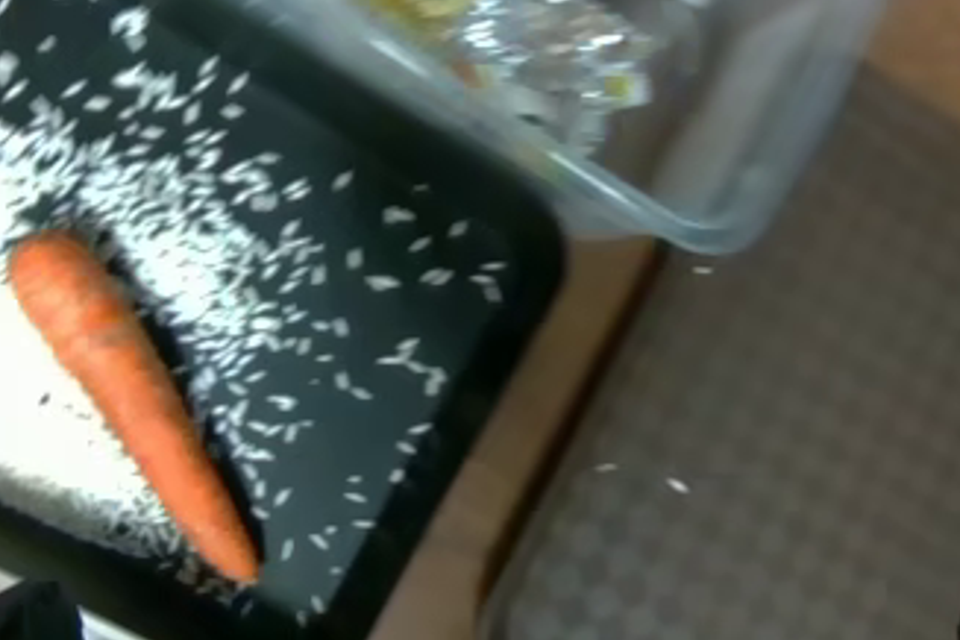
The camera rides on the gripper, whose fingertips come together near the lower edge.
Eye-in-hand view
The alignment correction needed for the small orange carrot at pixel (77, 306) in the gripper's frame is 5.5 inches to the left and 2.6 inches down.
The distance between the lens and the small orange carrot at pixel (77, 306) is 11.9 inches.
